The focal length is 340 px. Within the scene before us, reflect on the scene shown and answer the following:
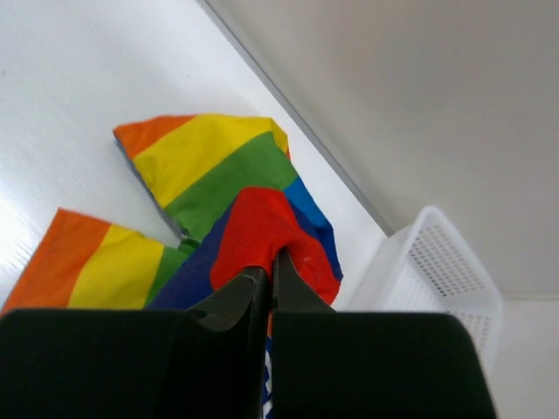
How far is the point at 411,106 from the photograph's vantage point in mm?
481

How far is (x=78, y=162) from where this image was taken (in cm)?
39.0

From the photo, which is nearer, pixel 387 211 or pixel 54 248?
pixel 54 248

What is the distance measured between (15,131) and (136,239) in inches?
6.48

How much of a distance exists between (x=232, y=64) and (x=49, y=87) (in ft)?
0.827

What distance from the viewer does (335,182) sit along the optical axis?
2.010 ft

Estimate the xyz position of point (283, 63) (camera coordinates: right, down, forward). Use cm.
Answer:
(-0.2, -23.2, 56.2)

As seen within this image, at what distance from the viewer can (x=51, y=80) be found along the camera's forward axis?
391mm

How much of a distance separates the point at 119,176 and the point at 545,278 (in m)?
0.649

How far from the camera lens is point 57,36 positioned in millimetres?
403

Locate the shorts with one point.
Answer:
(262,229)

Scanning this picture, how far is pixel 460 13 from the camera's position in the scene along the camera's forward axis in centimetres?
37.0

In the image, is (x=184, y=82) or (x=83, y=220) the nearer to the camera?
(x=83, y=220)

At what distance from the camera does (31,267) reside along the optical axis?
0.340 meters

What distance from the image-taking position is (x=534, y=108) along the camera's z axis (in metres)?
0.393

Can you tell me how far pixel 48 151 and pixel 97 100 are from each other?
83 millimetres

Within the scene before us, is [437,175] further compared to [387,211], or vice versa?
[387,211]

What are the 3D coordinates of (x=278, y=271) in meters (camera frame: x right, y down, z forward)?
(-0.002, 0.020, 0.111)
